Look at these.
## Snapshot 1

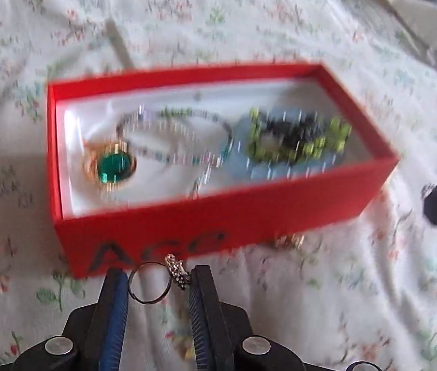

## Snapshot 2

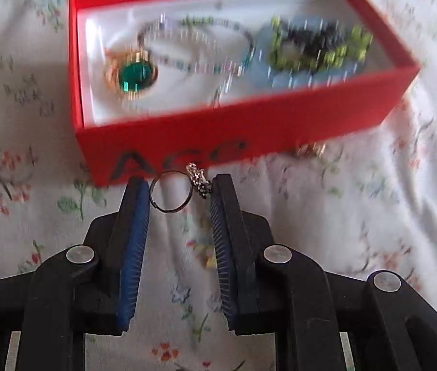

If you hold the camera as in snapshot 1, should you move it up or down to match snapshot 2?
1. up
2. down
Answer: 2
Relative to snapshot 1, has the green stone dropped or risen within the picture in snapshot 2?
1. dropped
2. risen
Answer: 2
